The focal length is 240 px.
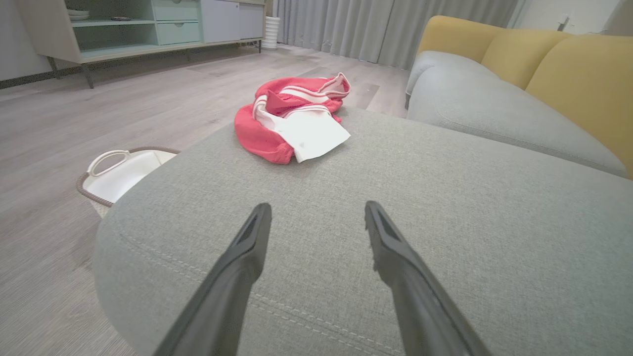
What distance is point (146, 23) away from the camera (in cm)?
160.3

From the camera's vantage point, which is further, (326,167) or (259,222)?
(326,167)

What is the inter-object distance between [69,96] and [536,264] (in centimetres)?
198.8

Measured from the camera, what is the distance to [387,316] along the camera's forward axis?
18.5 cm

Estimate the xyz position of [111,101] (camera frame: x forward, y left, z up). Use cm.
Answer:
(128.9, 113.2, 48.5)

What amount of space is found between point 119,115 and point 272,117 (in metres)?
1.284

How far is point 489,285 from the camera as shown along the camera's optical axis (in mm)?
204

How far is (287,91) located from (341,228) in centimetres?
24.2

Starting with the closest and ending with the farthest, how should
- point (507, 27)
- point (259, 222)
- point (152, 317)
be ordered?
point (259, 222), point (152, 317), point (507, 27)

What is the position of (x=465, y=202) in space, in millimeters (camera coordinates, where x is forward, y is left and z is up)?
(276, -171, -16)

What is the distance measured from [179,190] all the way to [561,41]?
1.937 m

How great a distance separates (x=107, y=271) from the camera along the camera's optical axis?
0.232 meters

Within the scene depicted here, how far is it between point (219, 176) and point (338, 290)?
0.183m

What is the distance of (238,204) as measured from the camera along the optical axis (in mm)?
248

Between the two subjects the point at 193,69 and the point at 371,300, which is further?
the point at 193,69

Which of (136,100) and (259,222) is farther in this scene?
(136,100)

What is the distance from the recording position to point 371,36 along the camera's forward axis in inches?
134.85

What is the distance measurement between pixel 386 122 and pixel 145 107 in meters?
1.370

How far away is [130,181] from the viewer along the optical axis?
657 millimetres

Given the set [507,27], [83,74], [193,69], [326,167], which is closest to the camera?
[326,167]

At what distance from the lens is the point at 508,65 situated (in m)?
1.678

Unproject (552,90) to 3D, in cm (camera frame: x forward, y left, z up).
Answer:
(114.4, -117.2, 48.9)

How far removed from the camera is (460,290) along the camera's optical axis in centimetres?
20.0
